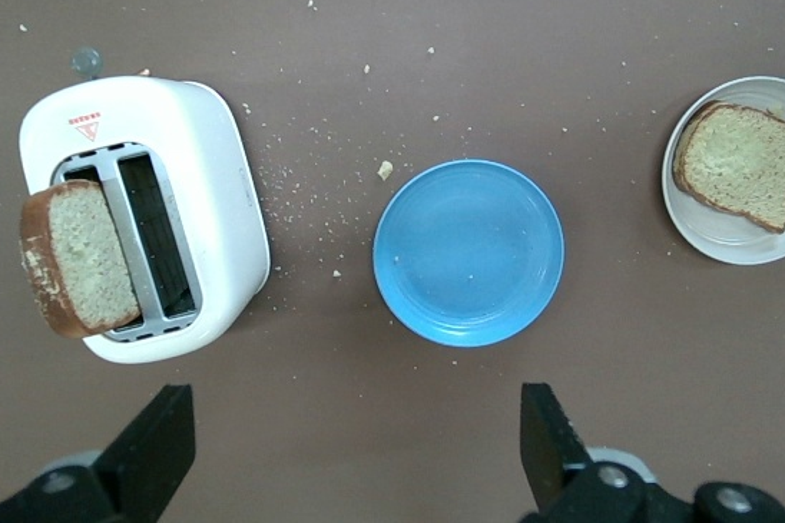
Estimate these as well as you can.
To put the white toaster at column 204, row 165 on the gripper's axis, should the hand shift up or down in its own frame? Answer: Shift up.
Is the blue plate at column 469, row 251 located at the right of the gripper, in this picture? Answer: yes
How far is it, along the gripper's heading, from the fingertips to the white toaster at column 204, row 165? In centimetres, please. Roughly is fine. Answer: I'd say 27 cm.
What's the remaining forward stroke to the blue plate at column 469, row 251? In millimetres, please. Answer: 423 mm from the fingertips.
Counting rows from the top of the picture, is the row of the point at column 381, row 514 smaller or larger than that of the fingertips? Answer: The row number is larger for the point at column 381, row 514.
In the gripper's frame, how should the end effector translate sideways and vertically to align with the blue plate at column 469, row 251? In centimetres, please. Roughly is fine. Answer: Move the gripper 9 cm right and 4 cm down.
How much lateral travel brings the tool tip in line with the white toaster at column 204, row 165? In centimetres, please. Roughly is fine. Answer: 14 cm left or so.
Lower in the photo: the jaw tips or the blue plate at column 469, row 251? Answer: The jaw tips are lower in the photo.
